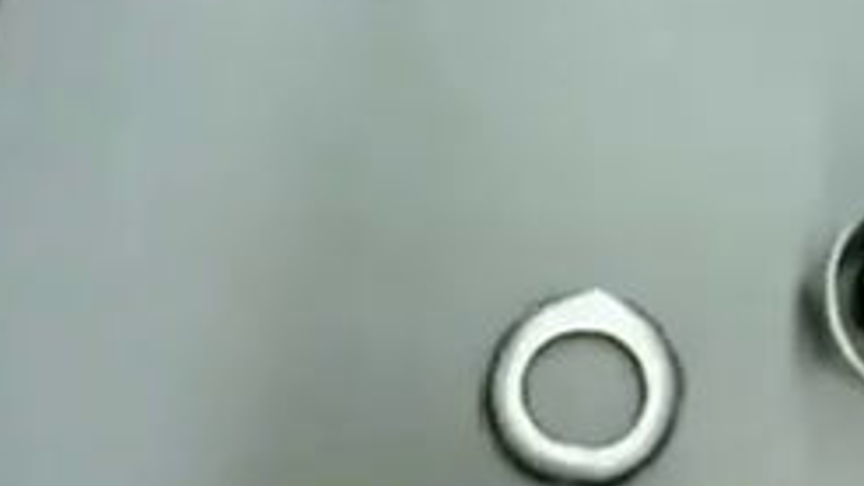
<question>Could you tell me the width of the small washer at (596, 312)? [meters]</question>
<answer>Roughly 0.036 m.</answer>
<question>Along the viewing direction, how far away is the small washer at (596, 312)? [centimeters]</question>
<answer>Roughly 13.5 cm.</answer>
